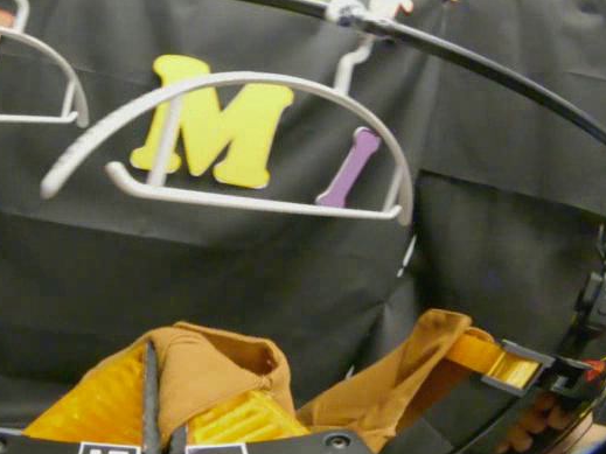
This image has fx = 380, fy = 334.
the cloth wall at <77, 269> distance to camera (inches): 25.8
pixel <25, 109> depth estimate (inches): 20.3
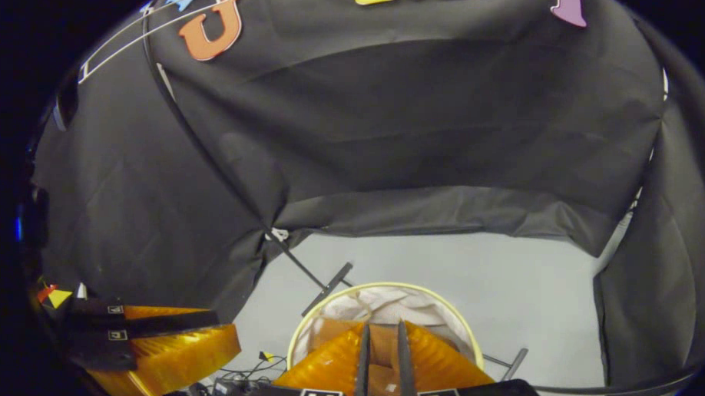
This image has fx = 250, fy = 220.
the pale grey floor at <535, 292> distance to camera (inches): 26.5
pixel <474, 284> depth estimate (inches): 31.1
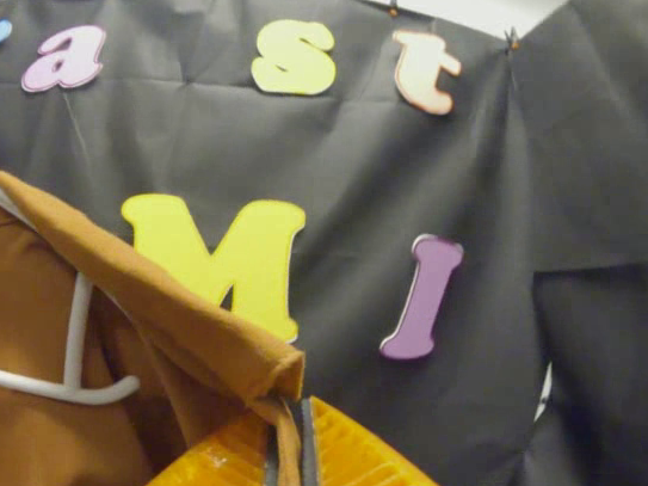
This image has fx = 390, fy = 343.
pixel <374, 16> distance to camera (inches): 35.6
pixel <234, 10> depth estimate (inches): 31.4
